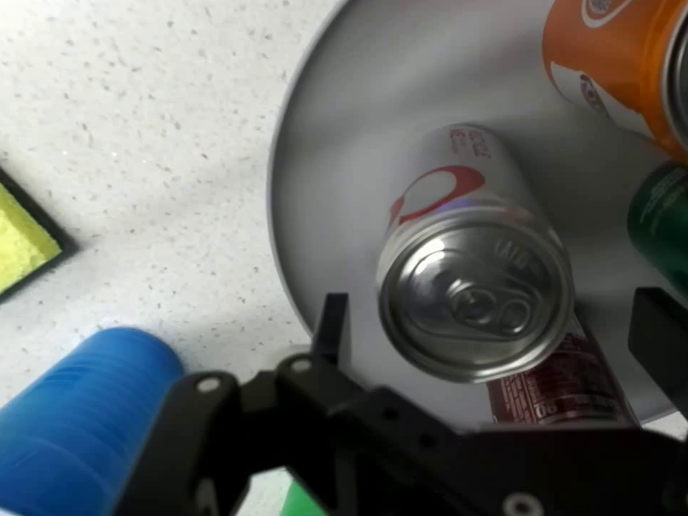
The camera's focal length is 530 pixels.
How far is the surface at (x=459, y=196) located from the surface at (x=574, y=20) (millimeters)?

around 85 mm

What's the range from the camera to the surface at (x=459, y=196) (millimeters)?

around 144 mm

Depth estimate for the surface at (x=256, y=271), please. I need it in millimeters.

around 274 mm

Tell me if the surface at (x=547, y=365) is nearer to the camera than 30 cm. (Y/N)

Y

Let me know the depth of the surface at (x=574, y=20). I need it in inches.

around 6.8 in

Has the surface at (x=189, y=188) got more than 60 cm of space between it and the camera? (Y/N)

N

